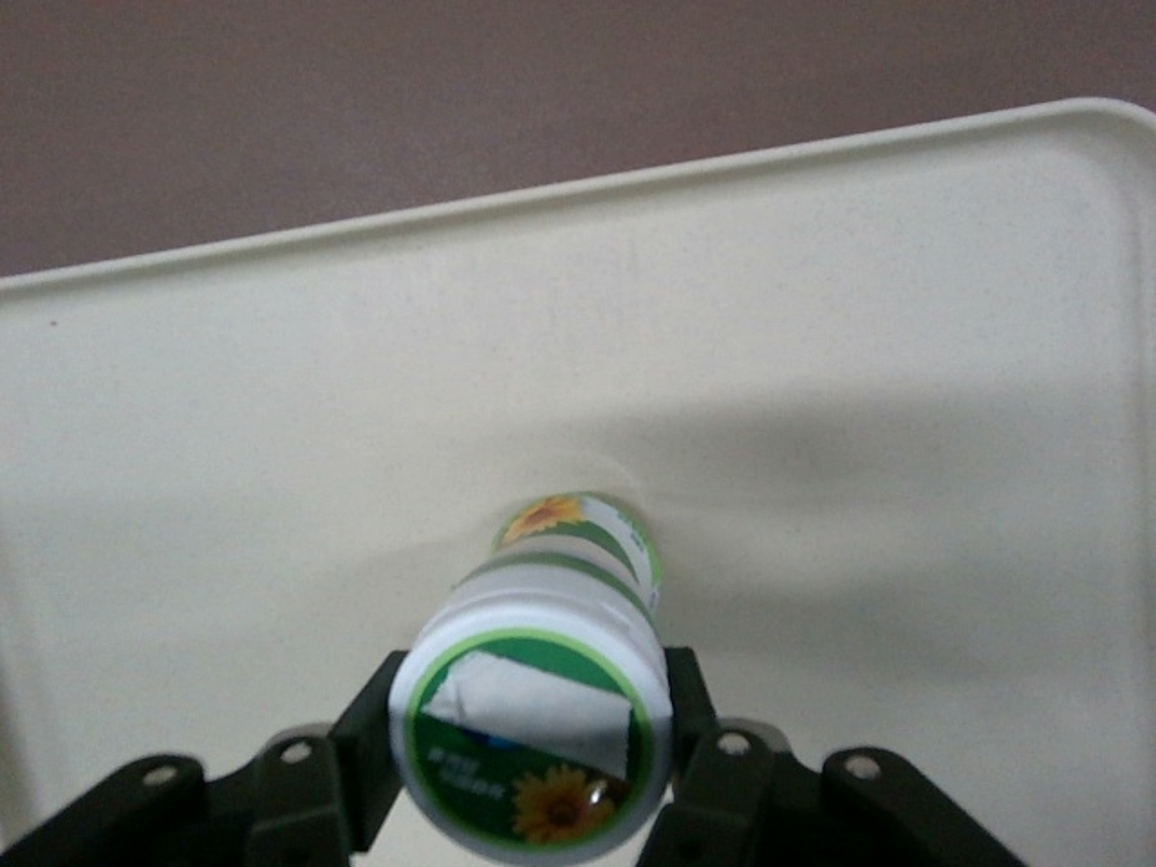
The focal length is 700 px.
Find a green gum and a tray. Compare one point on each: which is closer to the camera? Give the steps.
Green gum: pixel (531, 734), depth ≈ 11.7 cm
Tray: pixel (867, 362), depth ≈ 20.0 cm
Depths: 11.7 < 20.0
Closer to the camera: green gum
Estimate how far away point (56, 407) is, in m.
0.218
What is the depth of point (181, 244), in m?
0.210
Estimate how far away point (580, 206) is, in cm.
19.9
